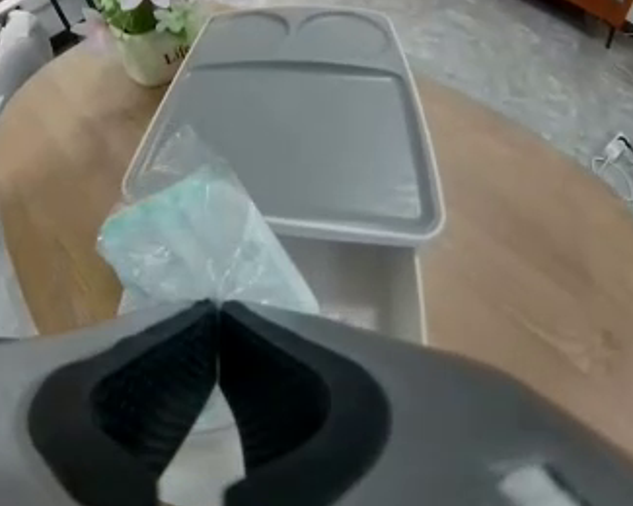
> Give me the range from the camera to the spot at pixel <310, 12>. I need it in inches. Answer in JSON.
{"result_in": 9.8}
> What's the camera depth reading for the spot at pixel <34, 248> in inches? Answer in JSON.
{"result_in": 8.8}
> Give the depth of the spot at pixel <133, 82> relative to the camera. I need it in inches. Answer in JSON.
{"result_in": 12.3}
> How far away does the spot at pixel <435, 115> sit from the point where this was shot in inches? Answer in JSON.
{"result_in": 12.4}
> Tell me the distance from the viewpoint to the spot at pixel <341, 238>. I need it in inches. Answer in JSON.
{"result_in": 6.6}
> need distance the spot at pixel <133, 82> to the spot at pixel <435, 115>
I need it in inches. Answer in JSON.
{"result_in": 16.0}
> How much distance separates the camera from the spot at pixel <289, 20> in inches? Answer in JSON.
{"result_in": 9.5}
